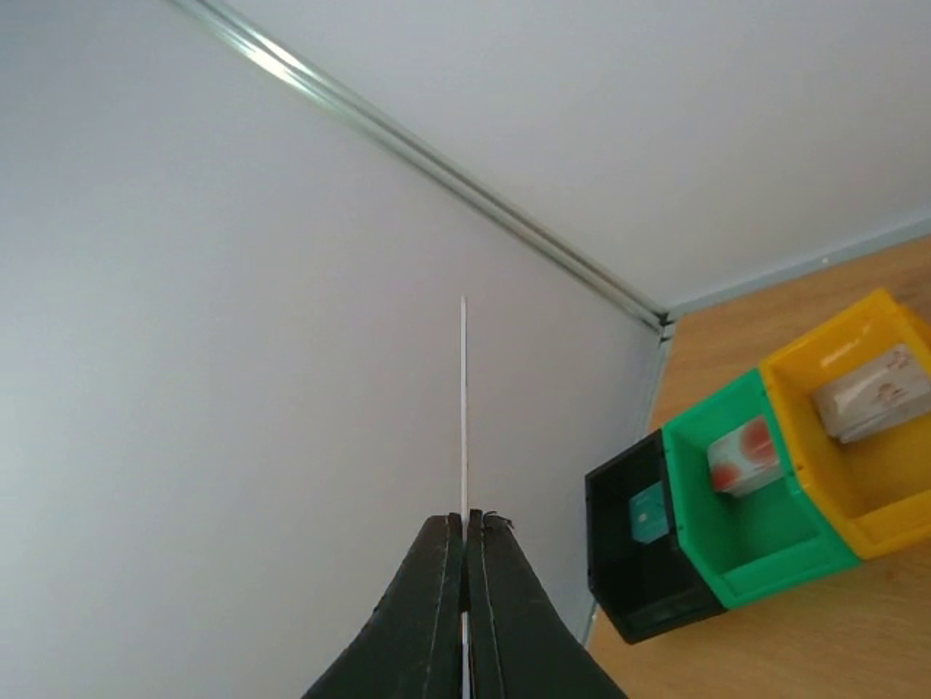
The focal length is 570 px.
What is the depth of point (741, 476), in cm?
54.9
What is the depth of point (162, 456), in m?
0.560
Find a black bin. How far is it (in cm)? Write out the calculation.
Position in the image: (645, 583)
Opposite edges: (608, 463), (668, 630)
Apparent span = √((668 − 608)² + (630 − 463)²) = 177 px
Real span ≈ 18.3 cm
Depth = focal length × real span / apparent span = 570 × 18.3 / 177 = 58.9 cm
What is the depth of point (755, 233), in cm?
66.5
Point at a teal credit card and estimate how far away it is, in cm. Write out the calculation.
Position in the image: (648, 506)
Opposite edges: (643, 491), (652, 541)
Apparent span = √((652 − 643)² + (541 − 491)²) = 51 px
Real span ≈ 5.8 cm
Depth = focal length × real span / apparent span = 570 × 5.8 / 51 = 64.8 cm
